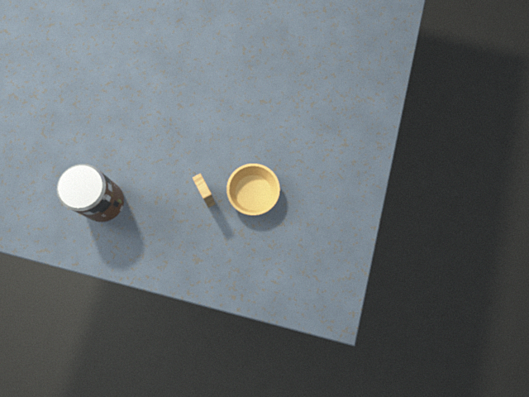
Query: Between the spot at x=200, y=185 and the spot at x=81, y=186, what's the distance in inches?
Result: Approx. 7.1 inches
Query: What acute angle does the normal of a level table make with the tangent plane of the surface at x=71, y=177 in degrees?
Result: Approx. 90°
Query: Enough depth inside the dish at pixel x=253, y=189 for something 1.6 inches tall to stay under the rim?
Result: No
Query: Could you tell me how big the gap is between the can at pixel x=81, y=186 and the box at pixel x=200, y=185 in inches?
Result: Approx. 5.1 inches
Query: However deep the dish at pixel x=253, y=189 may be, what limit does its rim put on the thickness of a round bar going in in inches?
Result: Approx. 3.2 inches
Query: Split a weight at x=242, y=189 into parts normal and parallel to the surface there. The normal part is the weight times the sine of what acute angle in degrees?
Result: Approx. 90°
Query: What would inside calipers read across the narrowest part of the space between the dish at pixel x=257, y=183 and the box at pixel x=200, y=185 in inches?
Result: Approx. 0.9 inches
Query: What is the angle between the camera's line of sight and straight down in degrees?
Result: Approx. 13°
